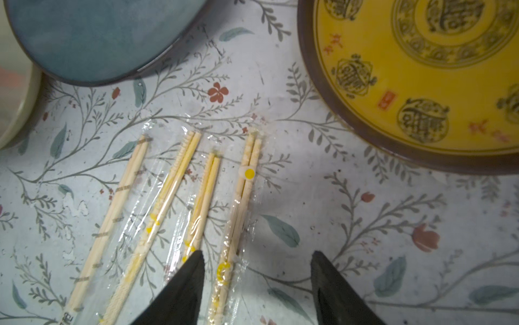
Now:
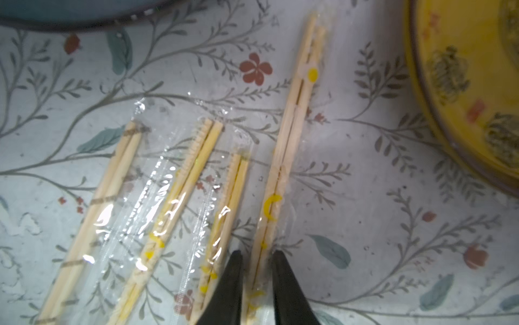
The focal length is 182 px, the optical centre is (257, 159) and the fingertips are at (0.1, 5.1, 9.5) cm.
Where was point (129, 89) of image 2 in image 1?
[143, 115]
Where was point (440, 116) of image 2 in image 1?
[346, 108]
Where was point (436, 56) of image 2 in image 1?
[342, 63]
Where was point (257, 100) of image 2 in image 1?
[219, 113]
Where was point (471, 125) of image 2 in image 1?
[383, 112]
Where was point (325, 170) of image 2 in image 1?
[271, 160]
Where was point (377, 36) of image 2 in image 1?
[299, 57]
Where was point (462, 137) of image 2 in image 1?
[372, 123]
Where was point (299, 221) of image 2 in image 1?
[254, 203]
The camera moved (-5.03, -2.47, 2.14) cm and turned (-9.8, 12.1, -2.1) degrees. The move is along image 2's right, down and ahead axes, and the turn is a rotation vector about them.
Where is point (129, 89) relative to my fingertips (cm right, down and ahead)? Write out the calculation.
Match in image 1: (143, 115)
Lens distortion: small
With the camera's turn undone = (143, 115) rotated by (9.8, -12.1, 2.1) degrees = (72, 62)
Shift in x = 72 − 129 = -57 px
Pixels from centre = 72 − 257 = -185 px
Depth = (focal length × move right − pixels from centre × move ahead) / shift = (182 × (-5.03) − (-185) × 2.14) / (-57) = (-915.46 − (-395.9)) / (-57) = -519.56 / (-57) = 9.1 cm
Right of the camera ≈ -6.4 cm
Down from the camera ≈ -3.3 cm
From the fingertips = (right, down, depth) − fingertips = (-6.4, -3.3, 9.1) − (0.1, 5.1, 9.5) = (-6.5, -8.4, -0.4) cm
Would the fingertips close on that exact spot? no
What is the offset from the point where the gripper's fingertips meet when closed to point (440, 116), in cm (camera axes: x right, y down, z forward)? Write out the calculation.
Match in image 1: (346, 108)
Lens distortion: small
With the camera's turn undone = (346, 108) rotated by (9.8, -12.1, 2.1) degrees = (308, 81)
Shift in x = 308 − 440 = -132 px
Pixels from centre = 308 − 257 = 51 px
Depth = (focal length × move right − pixels from centre × move ahead) / shift = (182 × (-5.03) − 51 × 2.14) / (-132) = (-915.46 − 109.14) / (-132) = -1024.6 / (-132) = 7.8 cm
Right of the camera = (x − centre x) × depth / focal length = (440 − 257) × 7.8 / 182 = 7.8 cm
Down from the camera = (y − centre y) × depth / focal length = (116 − 159) × 7.8 / 182 = -1.8 cm
From the fingertips = (right, down, depth) − fingertips = (7.8, -1.8, 7.8) − (0.1, 5.1, 9.5) = (7.7, -6.9, -1.7) cm
Would the fingertips close on that exact spot? no
